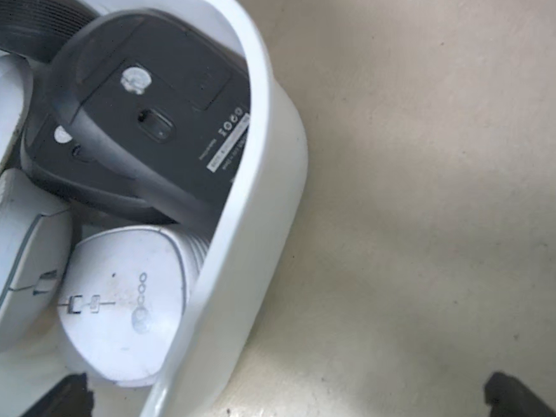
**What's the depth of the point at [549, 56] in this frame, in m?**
0.147 m

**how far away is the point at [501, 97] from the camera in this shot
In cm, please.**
15.3 cm

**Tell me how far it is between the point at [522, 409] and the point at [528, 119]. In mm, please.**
100 mm

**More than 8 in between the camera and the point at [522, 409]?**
no

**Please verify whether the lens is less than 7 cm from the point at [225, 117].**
no

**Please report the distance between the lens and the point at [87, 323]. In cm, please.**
19.2 cm

